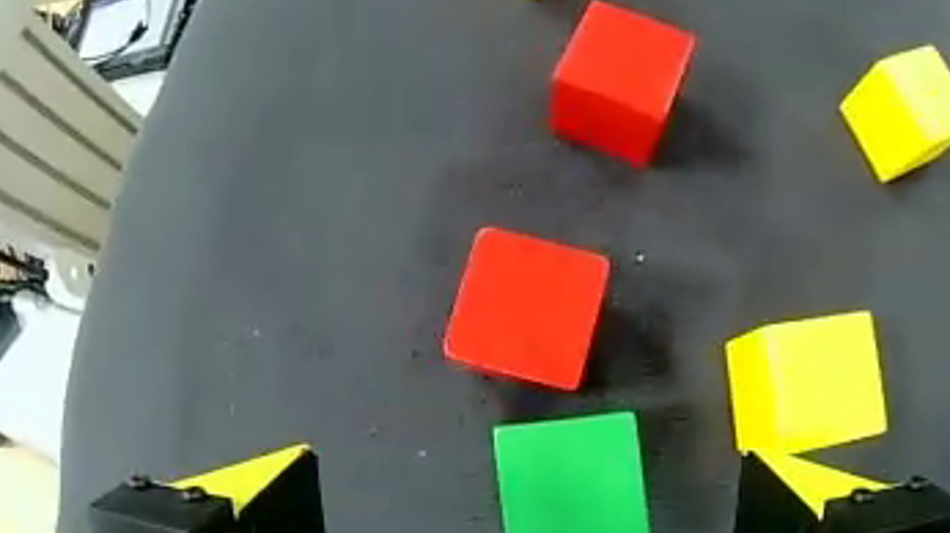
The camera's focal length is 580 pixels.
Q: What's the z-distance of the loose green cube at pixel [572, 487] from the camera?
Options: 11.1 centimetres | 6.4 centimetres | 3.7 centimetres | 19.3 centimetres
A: 11.1 centimetres
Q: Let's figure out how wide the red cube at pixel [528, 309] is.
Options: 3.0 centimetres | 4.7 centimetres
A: 3.0 centimetres
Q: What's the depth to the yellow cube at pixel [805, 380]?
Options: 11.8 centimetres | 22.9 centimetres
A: 11.8 centimetres
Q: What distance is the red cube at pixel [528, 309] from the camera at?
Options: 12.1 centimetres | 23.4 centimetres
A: 12.1 centimetres
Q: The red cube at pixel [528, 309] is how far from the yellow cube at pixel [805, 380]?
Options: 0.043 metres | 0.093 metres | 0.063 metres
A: 0.063 metres
